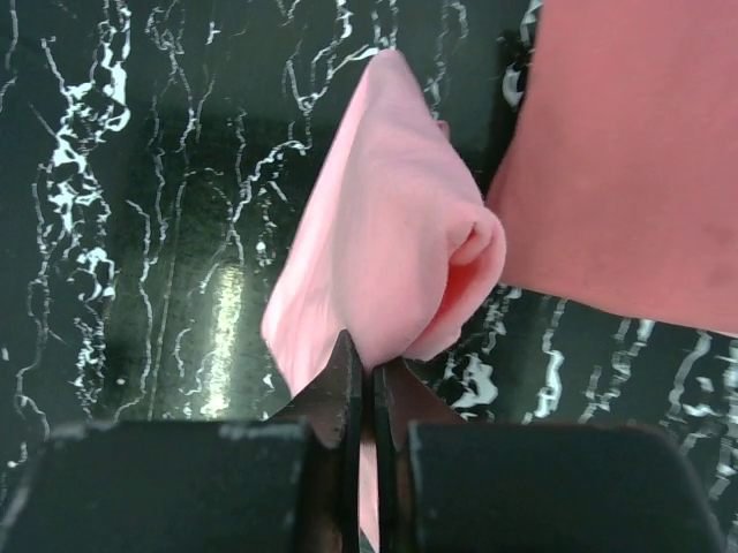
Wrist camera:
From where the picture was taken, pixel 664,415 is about 0.335m away.
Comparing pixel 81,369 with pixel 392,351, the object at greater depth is pixel 81,369.
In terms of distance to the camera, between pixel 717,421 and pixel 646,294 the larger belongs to pixel 717,421.
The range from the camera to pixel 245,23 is 0.332m.
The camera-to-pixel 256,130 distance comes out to 0.339m.
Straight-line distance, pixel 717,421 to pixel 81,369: 0.499m.
